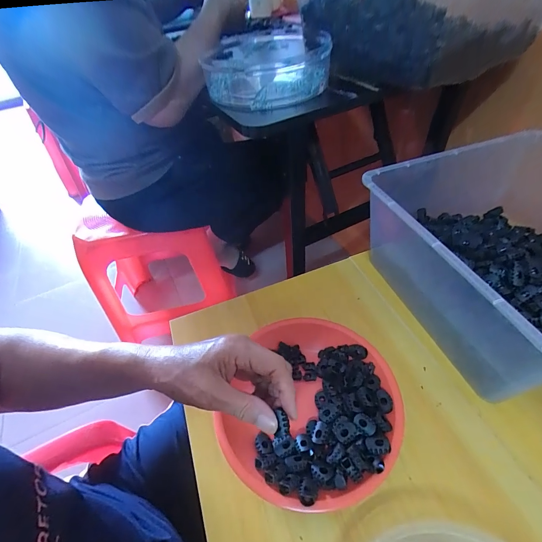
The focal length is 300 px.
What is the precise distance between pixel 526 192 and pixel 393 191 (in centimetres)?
24.7

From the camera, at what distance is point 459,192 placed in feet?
1.575

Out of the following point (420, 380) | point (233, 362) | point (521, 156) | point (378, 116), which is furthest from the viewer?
point (378, 116)

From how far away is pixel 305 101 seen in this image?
1.449 ft

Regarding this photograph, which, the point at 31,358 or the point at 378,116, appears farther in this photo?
the point at 378,116

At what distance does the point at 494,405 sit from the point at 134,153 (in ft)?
2.190

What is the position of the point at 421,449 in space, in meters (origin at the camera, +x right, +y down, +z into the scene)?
(0.154, 0.182, 0.310)

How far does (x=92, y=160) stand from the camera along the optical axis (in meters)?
0.600

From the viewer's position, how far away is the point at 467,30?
0.378 m

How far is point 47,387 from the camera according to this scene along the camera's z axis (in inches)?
12.61

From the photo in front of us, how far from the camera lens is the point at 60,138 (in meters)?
0.576

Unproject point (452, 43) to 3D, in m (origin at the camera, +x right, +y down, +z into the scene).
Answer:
(0.234, -0.294, 0.391)

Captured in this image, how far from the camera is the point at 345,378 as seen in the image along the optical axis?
0.346 meters

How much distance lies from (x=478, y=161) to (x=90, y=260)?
0.852 metres

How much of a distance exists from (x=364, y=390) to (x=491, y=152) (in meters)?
0.384

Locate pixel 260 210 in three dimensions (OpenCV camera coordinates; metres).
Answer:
(-0.026, -0.155, 0.782)

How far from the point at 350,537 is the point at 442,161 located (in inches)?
17.74

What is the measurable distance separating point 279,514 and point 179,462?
0.175 meters

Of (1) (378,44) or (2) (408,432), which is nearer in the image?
(2) (408,432)

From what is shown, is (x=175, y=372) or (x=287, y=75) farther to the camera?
(x=287, y=75)

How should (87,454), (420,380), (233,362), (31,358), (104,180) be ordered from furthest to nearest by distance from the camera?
1. (104,180)
2. (87,454)
3. (420,380)
4. (31,358)
5. (233,362)

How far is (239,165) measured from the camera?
0.593m

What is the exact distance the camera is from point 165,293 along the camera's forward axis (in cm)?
123.8
